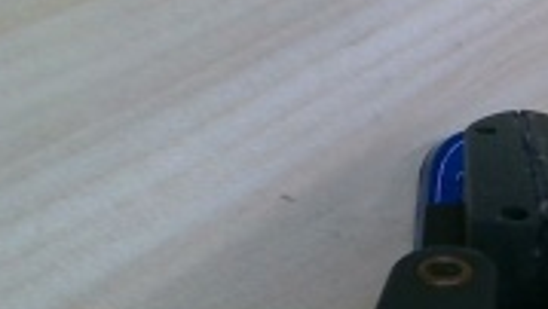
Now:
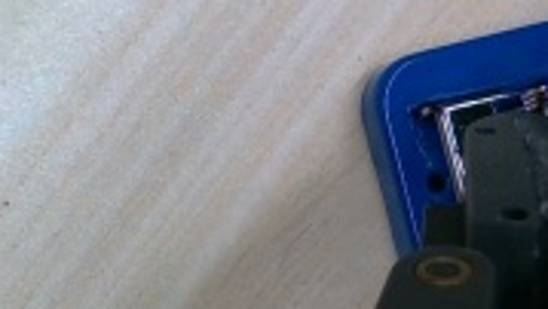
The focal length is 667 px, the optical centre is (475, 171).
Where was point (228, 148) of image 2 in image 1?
out of view
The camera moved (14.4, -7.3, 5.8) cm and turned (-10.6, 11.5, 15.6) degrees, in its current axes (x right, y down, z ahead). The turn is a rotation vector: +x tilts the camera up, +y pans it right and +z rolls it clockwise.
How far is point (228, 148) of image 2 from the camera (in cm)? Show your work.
Match in image 1: out of view, so can't triangulate
Depth ≈ 11.9 cm
